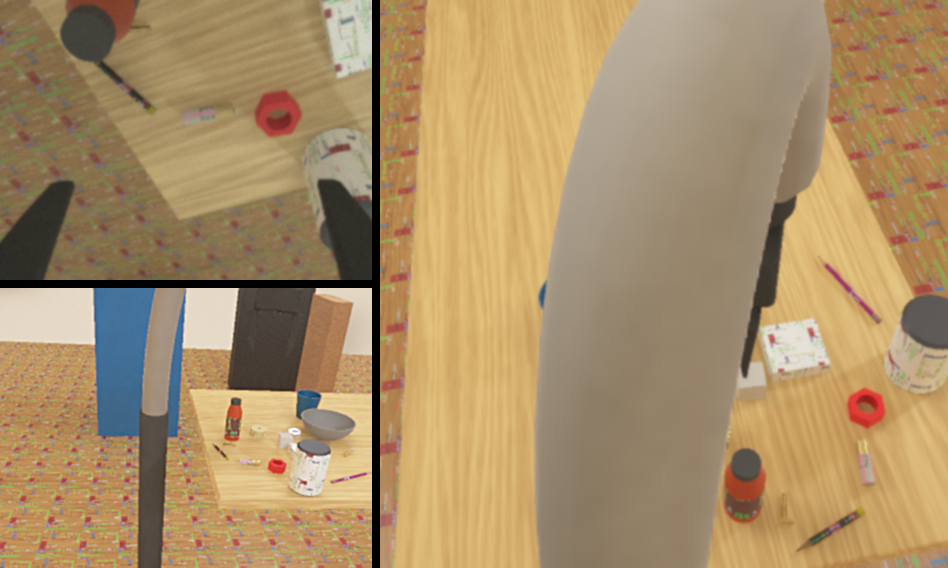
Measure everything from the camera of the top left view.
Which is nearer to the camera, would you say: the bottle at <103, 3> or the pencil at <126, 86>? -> the bottle
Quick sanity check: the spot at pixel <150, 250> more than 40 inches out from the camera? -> yes
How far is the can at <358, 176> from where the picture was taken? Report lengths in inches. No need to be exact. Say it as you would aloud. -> fourteen inches
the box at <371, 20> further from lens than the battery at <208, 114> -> no
